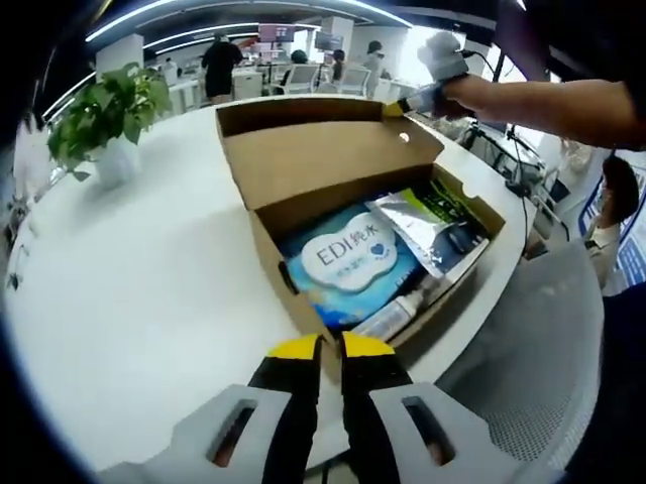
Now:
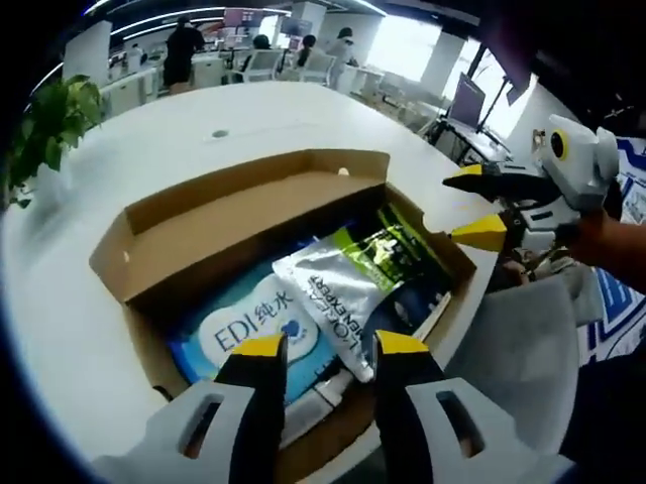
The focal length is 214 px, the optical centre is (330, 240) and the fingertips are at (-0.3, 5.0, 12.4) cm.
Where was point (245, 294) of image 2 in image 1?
[341, 226]
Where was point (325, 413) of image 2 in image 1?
[406, 321]
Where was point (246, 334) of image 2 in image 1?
[344, 252]
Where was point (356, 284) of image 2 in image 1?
[422, 221]
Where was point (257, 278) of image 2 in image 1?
[350, 215]
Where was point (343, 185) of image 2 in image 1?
[406, 155]
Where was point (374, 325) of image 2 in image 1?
[438, 245]
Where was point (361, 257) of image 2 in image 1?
[423, 206]
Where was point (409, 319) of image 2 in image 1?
[461, 246]
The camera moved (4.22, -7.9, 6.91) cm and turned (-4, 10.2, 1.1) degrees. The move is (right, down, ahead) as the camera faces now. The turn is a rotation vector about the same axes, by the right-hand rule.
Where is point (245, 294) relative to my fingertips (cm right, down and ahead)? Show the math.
Match in image 1: (341, 226)
Lens distortion: too large to triangulate
Depth by eye: about 16.6 cm
Right of the camera: about -7.2 cm
Down from the camera: about 4.6 cm
From the fingertips = (right, down, depth) - fingertips = (-7.2, 4.6, 16.6) - (-0.3, 5.0, 12.4) = (-6.9, -0.4, 4.2) cm
Between the fingers? no
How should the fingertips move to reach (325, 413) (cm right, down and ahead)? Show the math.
Match in image 1: (406, 321)
Lens distortion: too large to triangulate
Depth by eye: about 13.3 cm
Right of the camera: about -0.4 cm
Down from the camera: about 14.3 cm
From the fingertips = (right, down, depth) - fingertips = (-0.4, 14.3, 13.3) - (-0.3, 5.0, 12.4) = (-0.1, 9.3, 0.9) cm
Between the fingers? no
